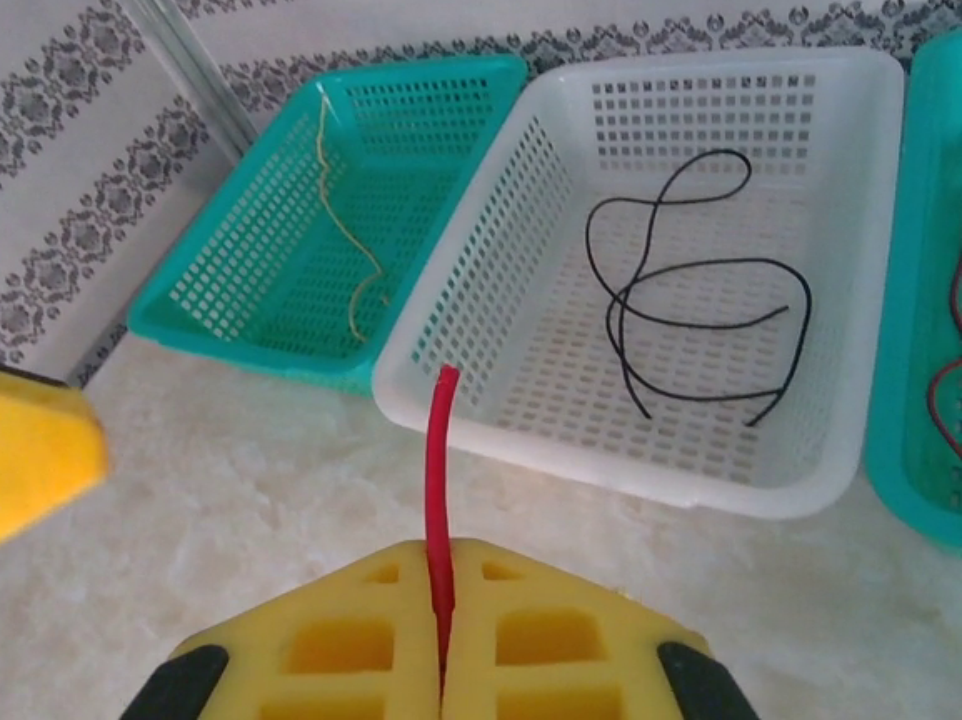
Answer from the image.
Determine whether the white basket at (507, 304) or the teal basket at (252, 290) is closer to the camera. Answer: white basket
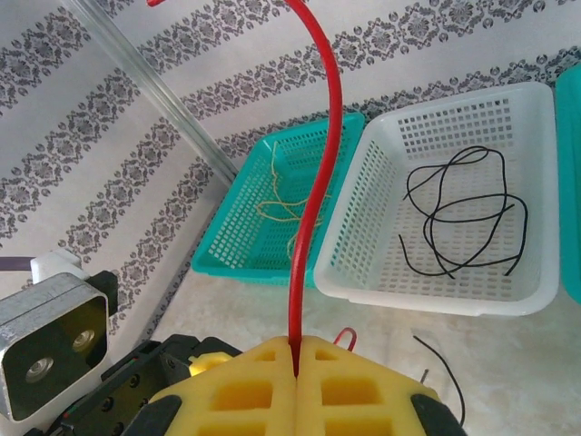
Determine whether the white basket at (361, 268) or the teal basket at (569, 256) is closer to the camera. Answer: teal basket
